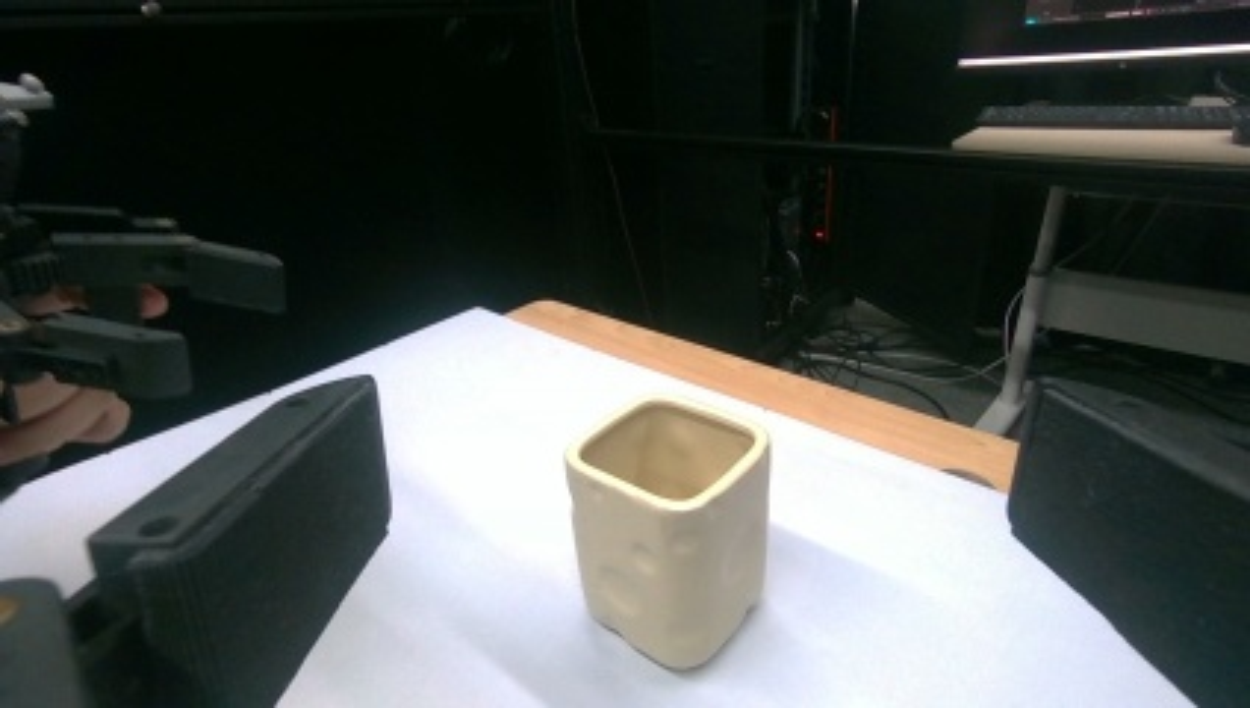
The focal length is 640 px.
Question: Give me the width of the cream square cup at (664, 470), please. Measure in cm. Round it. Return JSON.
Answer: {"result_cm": 9}

